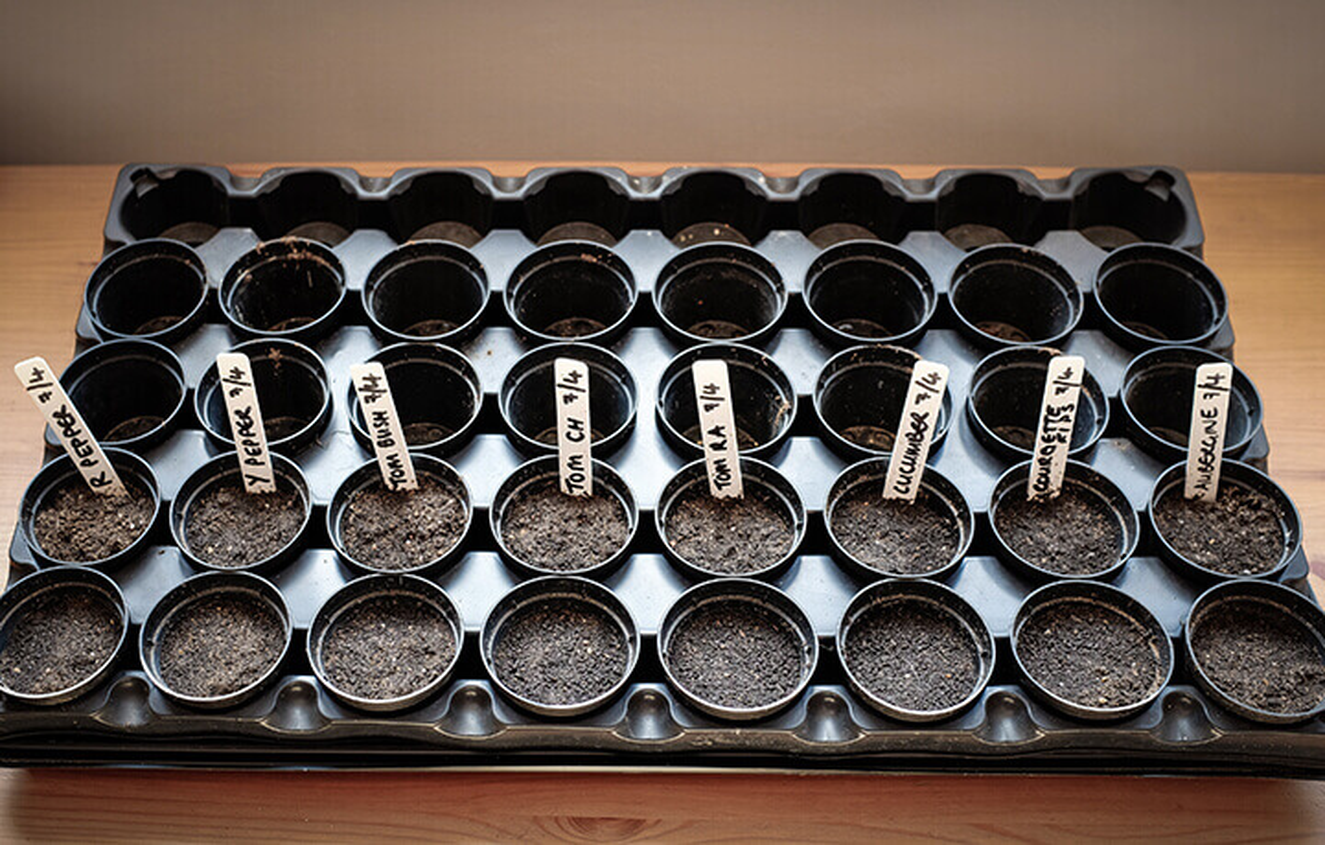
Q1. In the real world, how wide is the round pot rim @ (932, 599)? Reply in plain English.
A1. To grasp the round pot rim @ (932, 599), the gripper must open about 0.066 m.

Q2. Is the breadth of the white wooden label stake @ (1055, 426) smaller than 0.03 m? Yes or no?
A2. yes

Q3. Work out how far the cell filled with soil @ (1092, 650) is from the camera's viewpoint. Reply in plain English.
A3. Looking through the camera, the cell filled with soil @ (1092, 650) is about 0.759 m away.

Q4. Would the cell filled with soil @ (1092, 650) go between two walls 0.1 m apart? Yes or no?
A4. yes

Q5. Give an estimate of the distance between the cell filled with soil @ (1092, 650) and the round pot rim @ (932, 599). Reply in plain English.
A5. The Euclidean distance from the cell filled with soil @ (1092, 650) to the round pot rim @ (932, 599) measures 0.067 m.

